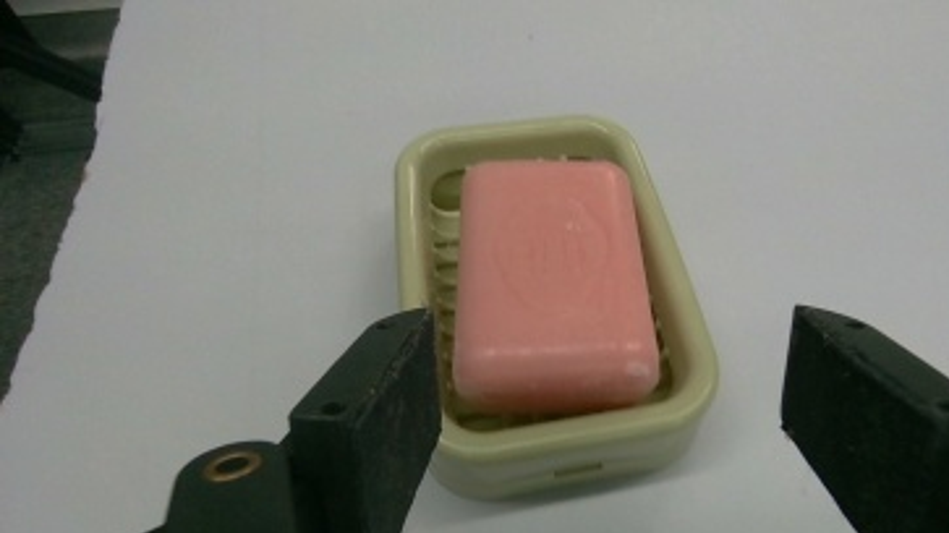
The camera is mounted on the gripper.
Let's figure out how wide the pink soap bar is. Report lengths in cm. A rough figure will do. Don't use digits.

Five centimetres

